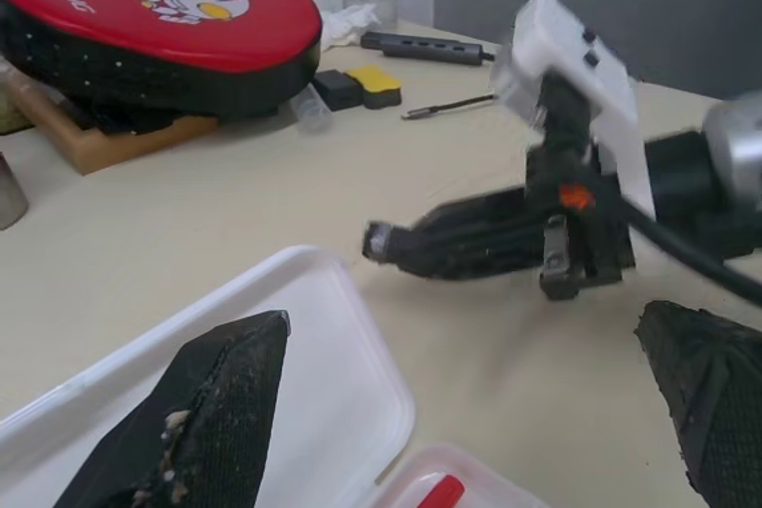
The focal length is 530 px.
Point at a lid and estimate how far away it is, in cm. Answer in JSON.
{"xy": [226, 16], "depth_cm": 43.4}
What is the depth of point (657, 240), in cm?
16.2
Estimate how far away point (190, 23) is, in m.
0.410
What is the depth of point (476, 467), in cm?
21.9
